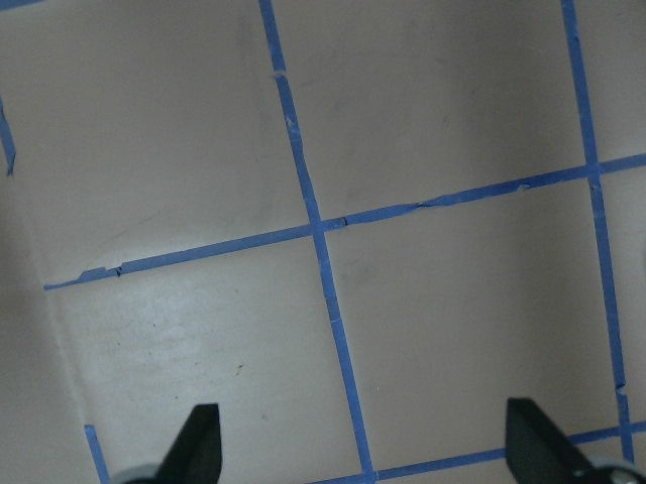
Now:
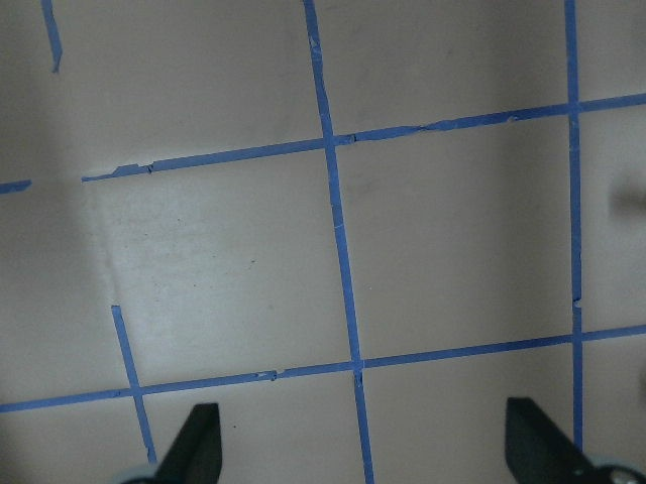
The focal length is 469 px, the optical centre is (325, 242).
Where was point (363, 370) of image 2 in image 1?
[377, 482]
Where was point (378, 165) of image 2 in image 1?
[374, 250]
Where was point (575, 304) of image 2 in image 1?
[619, 391]
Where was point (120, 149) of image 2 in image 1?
[85, 252]
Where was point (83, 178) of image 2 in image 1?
[45, 287]
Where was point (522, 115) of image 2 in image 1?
[534, 182]
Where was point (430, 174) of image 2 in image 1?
[435, 256]
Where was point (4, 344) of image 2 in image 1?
out of view
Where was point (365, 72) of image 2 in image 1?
[351, 148]
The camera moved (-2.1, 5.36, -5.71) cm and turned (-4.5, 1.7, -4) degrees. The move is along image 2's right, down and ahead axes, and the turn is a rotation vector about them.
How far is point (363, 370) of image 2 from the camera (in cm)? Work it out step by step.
In image 1: (377, 482)
Lens distortion: small
Without the rotation = (377, 482) rotated by (4.5, -1.7, 4) degrees = (346, 439)
Disparity in y = 439 - 370 = 69 px
Pixels from centre = 439 - 242 = 197 px
Depth = (focal length * move down - pixels from centre * move ahead) / disparity = (469 * 5.36 - 197 * (-5.71)) / 69 = (2513.84 - (-1124.87)) / 69 = 3638.71 / 69 = 52.7 cm
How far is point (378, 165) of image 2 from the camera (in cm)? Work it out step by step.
In image 1: (374, 250)
Lens distortion: small
Without the rotation = (374, 250) rotated by (4.5, -1.7, 4) degrees = (361, 216)
Disparity in y = 216 - 165 = 51 px
Pixels from centre = 216 - 242 = -26 px
Depth = (focal length * move down - pixels from centre * move ahead) / disparity = (469 * 5.36 - (-26) * (-5.71)) / 51 = (2513.84 - 148.46) / 51 = 2365.38 / 51 = 46.4 cm
